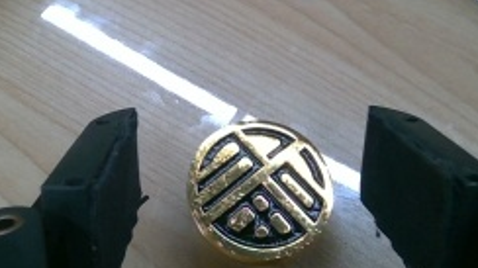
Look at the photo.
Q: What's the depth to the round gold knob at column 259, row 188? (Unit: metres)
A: 0.118 metres.
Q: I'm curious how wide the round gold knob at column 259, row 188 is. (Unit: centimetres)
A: 3.8 centimetres.
